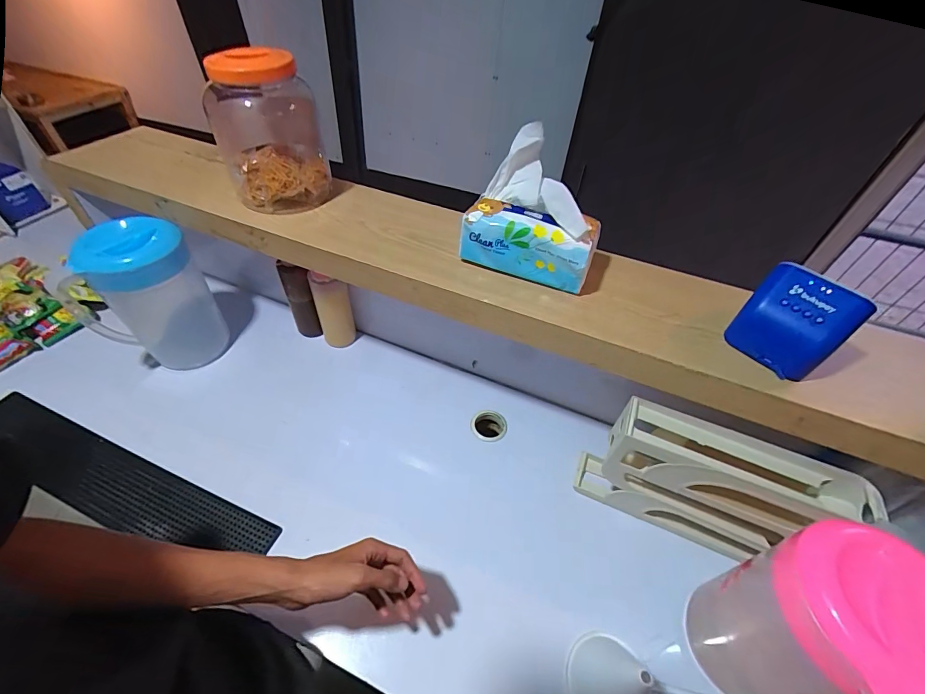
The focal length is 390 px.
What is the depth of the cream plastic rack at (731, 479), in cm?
56.9
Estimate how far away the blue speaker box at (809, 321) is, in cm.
45.2
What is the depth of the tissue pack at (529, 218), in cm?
52.4
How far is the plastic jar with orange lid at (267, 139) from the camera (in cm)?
61.4
